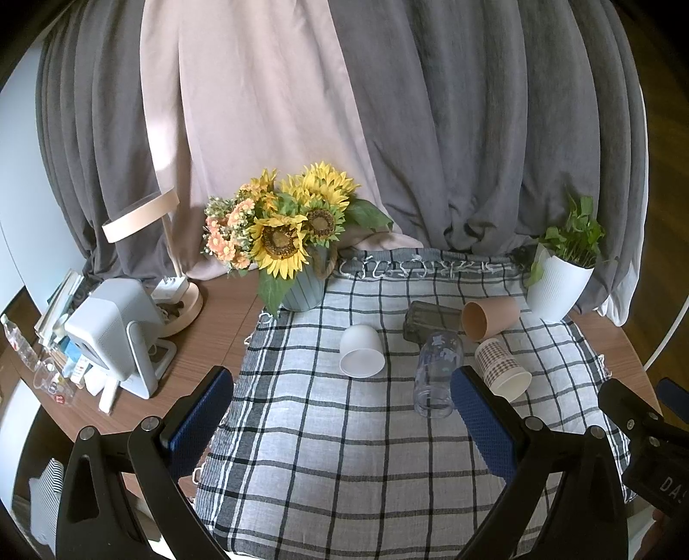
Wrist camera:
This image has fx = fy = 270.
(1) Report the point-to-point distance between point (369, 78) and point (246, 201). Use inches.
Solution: approx. 13.1 inches
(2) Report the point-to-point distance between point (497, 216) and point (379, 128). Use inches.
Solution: approx. 11.9 inches
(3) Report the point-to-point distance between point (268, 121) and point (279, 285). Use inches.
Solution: approx. 13.4 inches
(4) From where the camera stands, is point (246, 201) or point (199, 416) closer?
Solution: point (199, 416)
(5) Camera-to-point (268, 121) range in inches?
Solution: approx. 17.1 inches
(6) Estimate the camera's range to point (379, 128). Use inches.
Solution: approx. 18.0 inches
